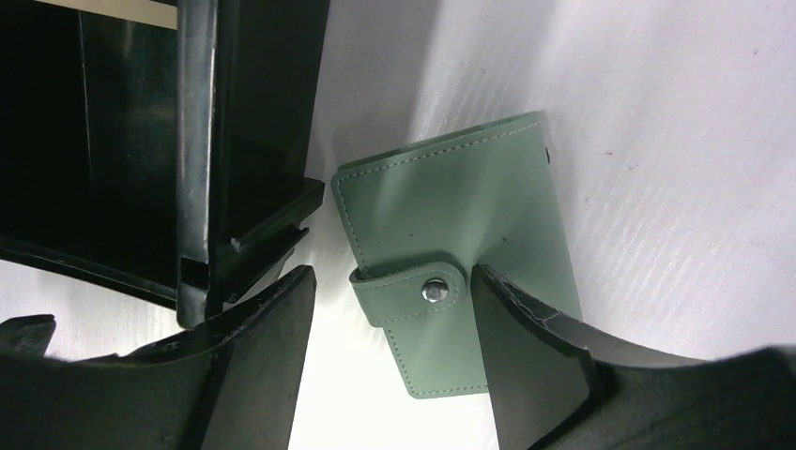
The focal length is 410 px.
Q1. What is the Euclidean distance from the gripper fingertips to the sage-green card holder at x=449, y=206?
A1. roughly 3.2 centimetres

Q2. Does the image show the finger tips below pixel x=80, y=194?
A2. yes

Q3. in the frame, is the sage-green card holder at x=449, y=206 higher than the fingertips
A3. yes

